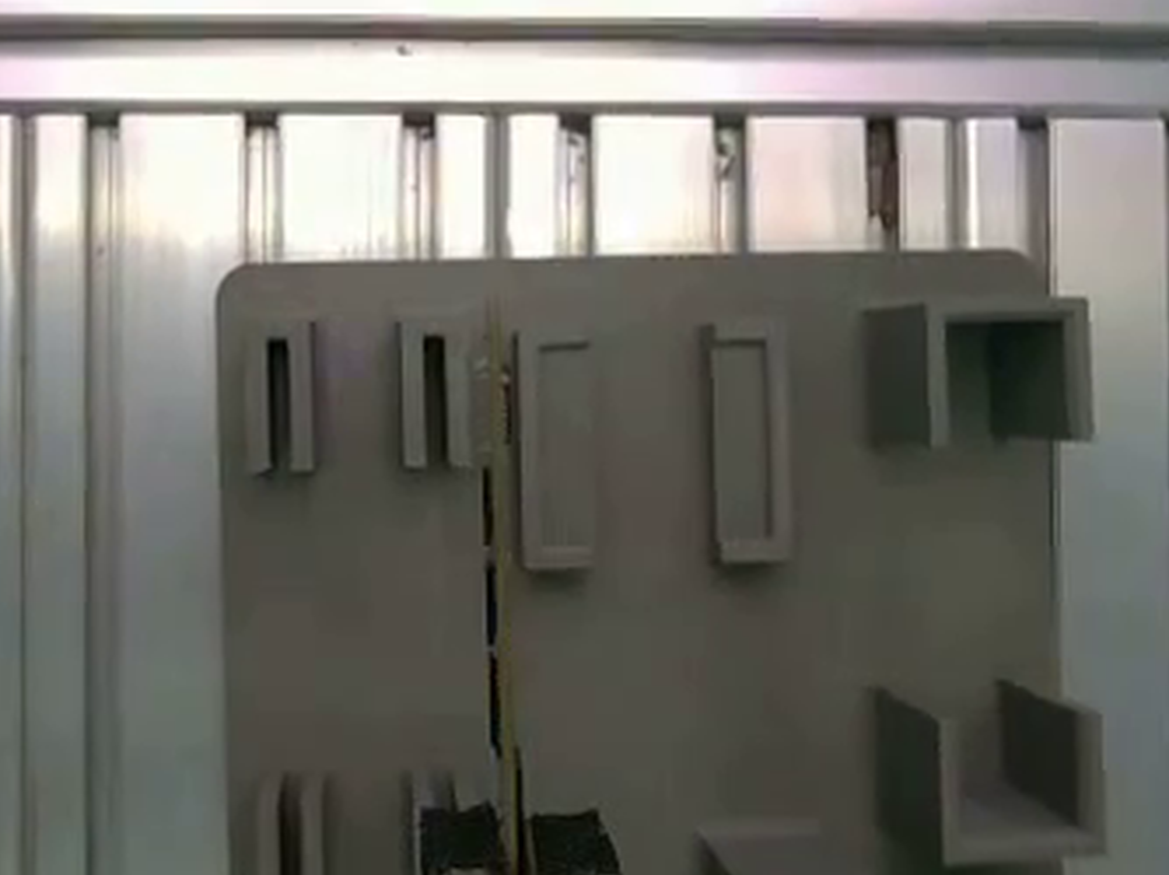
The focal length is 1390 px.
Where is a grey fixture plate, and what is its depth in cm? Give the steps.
Position in the image: (750, 565)
Edge pixels: (228, 646), (1054, 629)
Apparent span = √((1054 − 228)² + (646 − 629)²) = 826 px
Real span ≈ 20.8 cm
Distance from the camera = focal length × real span / apparent span = 1390 × 20.8 / 826 = 35.0 cm
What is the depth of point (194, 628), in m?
0.346
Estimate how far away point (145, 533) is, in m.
0.346
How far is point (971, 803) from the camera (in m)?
0.329
